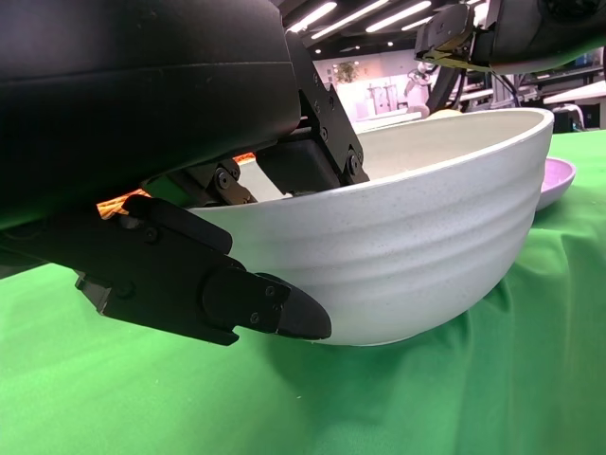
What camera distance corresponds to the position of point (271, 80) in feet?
0.311

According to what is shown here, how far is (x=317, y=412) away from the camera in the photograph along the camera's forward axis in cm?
15.8

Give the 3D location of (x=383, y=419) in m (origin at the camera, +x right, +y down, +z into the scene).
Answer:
(0.030, 0.077, 0.148)

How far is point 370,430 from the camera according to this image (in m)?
0.144

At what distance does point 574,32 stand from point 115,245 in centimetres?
32.8

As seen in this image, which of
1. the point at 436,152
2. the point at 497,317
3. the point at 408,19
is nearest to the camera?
the point at 497,317

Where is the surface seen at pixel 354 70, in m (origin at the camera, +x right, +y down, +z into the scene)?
(0.694, -2.422, 5.654)

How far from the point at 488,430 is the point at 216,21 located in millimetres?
163

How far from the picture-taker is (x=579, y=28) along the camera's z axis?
0.854 feet

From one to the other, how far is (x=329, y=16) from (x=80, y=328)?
630.3cm

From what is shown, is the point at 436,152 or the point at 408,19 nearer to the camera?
the point at 436,152

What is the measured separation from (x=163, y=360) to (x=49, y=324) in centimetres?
16.1

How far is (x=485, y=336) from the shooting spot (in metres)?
0.185

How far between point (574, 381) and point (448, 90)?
6.515 ft

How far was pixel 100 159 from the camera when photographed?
67 mm

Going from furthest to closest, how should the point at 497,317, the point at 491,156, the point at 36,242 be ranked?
the point at 497,317
the point at 491,156
the point at 36,242

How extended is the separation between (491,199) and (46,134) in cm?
13.9

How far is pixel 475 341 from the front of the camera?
7.18 inches

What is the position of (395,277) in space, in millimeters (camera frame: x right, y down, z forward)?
(34, 19, 148)

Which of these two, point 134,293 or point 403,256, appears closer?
point 134,293

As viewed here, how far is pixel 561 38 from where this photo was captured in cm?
26.7

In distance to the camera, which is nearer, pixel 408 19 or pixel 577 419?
pixel 577 419

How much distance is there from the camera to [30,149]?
2.38 inches
